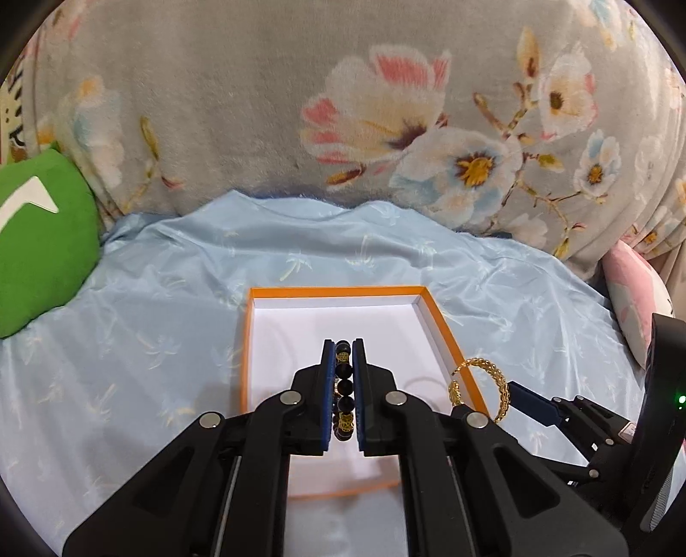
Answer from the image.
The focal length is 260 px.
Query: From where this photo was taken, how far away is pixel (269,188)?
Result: 36 centimeters.
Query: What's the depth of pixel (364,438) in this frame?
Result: 6 centimeters.
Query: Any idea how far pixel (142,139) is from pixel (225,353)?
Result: 31 centimeters.
